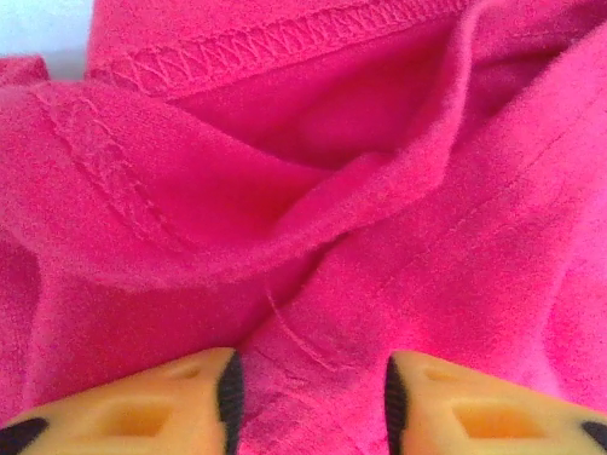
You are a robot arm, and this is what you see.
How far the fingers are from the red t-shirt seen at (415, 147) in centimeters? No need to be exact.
The gap between the jaw tips and the red t-shirt seen at (415, 147) is about 5 centimeters.

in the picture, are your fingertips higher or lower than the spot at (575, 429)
In the picture, the fingertips appear higher than the spot at (575, 429).

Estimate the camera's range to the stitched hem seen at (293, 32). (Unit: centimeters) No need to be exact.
The distance from the camera to the stitched hem seen at (293, 32) is 9 centimeters.

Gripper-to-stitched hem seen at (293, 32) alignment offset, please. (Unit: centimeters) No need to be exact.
The alignment correction needed for the stitched hem seen at (293, 32) in the gripper frame is 0 centimeters to the left and 6 centimeters up.

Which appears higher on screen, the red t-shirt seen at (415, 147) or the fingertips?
In the picture, the red t-shirt seen at (415, 147) appears higher than the fingertips.

